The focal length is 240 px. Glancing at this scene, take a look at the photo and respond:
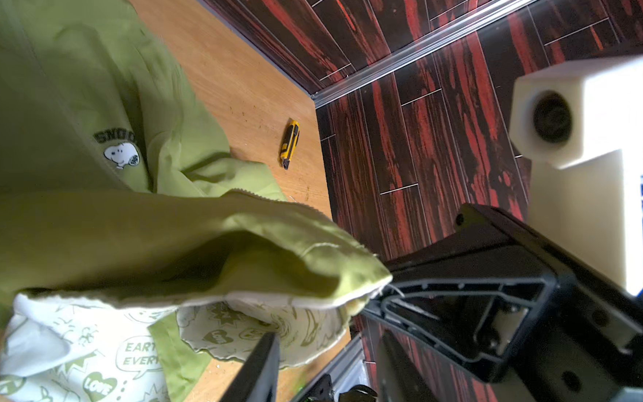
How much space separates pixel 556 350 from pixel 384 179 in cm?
64.3

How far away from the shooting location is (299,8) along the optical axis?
0.548m

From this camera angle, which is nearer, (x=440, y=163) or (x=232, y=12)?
(x=232, y=12)

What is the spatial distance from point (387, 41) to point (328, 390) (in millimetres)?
824

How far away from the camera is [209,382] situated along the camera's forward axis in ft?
1.075

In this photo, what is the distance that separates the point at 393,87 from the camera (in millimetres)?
744

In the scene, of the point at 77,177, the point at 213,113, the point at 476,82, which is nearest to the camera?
the point at 77,177

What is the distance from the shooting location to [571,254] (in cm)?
11.2

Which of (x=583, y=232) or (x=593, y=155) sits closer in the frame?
(x=593, y=155)

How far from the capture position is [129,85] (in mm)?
294

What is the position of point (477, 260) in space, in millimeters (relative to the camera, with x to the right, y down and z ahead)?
(73, 26, 113)

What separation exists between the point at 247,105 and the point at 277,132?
9.6 centimetres

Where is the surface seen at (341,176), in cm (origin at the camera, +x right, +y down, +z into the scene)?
(6.9, -7.4, 80.0)

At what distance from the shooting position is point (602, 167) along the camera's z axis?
9.3 centimetres

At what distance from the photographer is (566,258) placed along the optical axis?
109 mm

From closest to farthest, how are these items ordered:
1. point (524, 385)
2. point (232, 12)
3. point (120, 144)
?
point (524, 385) → point (120, 144) → point (232, 12)

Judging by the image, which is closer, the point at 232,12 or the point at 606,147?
the point at 606,147

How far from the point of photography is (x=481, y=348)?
0.379 ft

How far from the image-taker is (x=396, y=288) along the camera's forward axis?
0.113m

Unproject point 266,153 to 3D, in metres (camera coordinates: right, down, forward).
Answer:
(-0.119, -0.097, 0.546)

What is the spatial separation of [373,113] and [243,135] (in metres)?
0.440

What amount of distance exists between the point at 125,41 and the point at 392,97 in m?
0.640

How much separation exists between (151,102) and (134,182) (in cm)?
8.7
